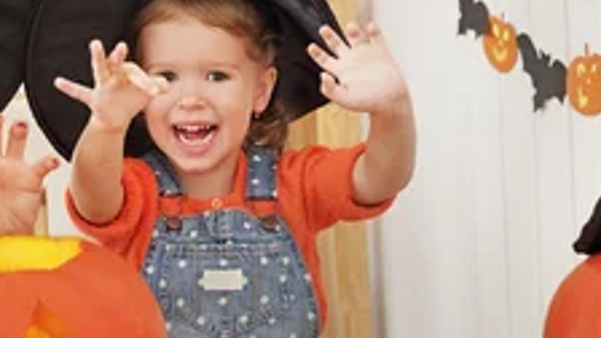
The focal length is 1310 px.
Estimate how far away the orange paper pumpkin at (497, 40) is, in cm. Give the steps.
Edge pixels: (495, 15), (504, 73)
True size ≈ 7.8 cm
Size in the image = √((504 − 495)² + (73 − 15)²) = 59 px
Depth = focal length × true size / size in the image = 1310 × 7.8 / 59 = 173.2 cm
